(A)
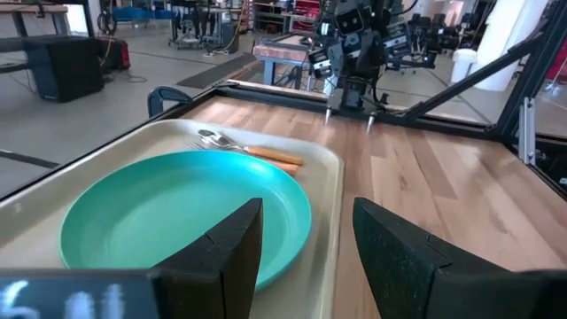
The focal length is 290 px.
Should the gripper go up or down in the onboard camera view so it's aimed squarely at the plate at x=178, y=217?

down

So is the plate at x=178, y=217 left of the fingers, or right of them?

left

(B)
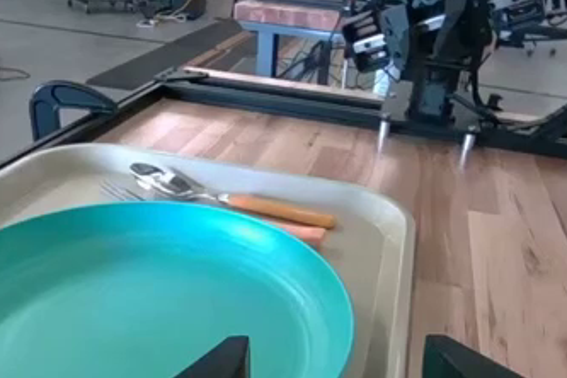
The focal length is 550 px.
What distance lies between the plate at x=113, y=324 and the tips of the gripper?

10.2 inches

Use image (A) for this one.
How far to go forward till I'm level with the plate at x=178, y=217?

7.7 inches

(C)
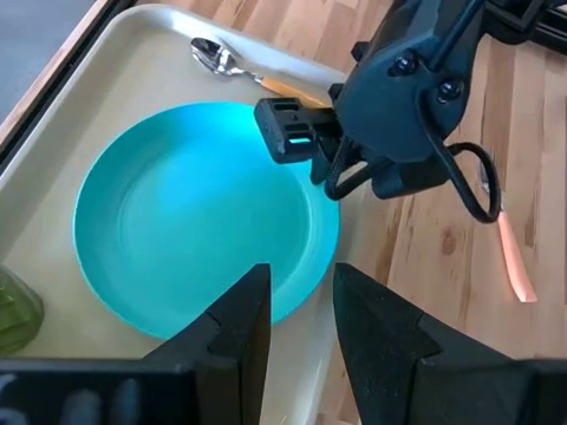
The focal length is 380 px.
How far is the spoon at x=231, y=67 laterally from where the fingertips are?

2.4 inches left

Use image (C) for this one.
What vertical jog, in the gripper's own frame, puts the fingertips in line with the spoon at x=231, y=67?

2.6 inches up

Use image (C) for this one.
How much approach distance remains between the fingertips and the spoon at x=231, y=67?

16.3 inches

